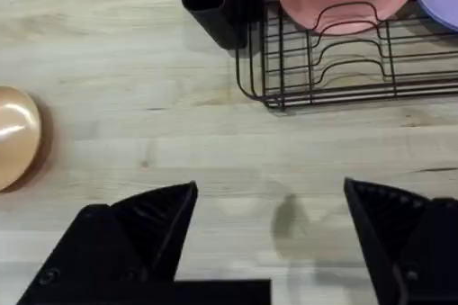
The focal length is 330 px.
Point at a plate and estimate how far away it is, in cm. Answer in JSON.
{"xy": [0, 135], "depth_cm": 53.6}
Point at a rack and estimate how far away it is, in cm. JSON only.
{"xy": [388, 67], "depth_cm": 45.4}
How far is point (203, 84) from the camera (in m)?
0.496
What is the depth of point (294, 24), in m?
0.486
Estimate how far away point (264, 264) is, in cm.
43.2
